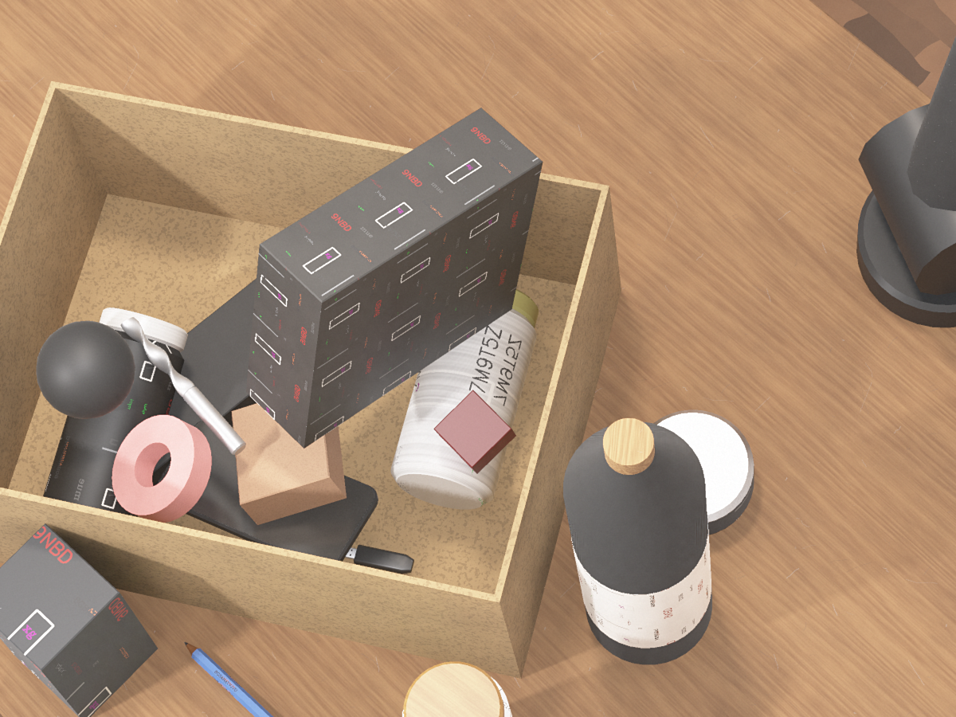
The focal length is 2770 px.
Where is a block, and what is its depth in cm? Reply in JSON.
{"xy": [475, 432], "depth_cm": 186.1}
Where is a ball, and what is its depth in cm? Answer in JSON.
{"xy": [85, 370], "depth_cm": 185.2}
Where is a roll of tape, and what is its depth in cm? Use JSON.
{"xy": [178, 477], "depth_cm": 186.4}
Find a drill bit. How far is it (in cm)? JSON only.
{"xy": [187, 389], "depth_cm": 189.6}
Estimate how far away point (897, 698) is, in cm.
187.8
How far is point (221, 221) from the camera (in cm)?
206.5
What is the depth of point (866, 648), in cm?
189.4
